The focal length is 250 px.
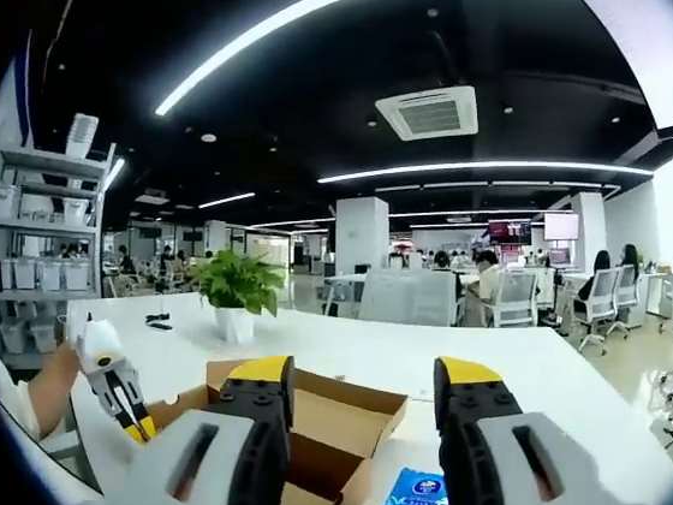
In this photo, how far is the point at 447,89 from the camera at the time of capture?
1.722 m

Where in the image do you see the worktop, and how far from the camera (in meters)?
(528, 373), 0.460 meters

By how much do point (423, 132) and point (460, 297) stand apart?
1966 mm

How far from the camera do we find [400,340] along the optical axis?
2.860ft

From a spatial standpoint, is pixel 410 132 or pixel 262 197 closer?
pixel 410 132

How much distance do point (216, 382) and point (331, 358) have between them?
42.0 cm

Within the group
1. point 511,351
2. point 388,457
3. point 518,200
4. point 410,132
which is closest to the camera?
point 388,457

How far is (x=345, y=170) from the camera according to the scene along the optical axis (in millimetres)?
4269

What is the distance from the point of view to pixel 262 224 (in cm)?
547.3

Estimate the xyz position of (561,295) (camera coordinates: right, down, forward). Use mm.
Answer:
(3108, 635, 2441)

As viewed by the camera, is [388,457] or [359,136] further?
[359,136]

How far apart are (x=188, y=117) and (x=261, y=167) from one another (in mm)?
1773

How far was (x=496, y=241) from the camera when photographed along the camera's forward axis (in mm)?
2992

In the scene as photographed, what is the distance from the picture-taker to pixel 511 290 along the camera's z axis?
204.8cm

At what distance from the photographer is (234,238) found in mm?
5270

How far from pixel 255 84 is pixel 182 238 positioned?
4326mm

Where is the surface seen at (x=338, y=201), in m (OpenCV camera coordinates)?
(0.035, -1.106, 5.418)

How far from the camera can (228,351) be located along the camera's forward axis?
727 millimetres
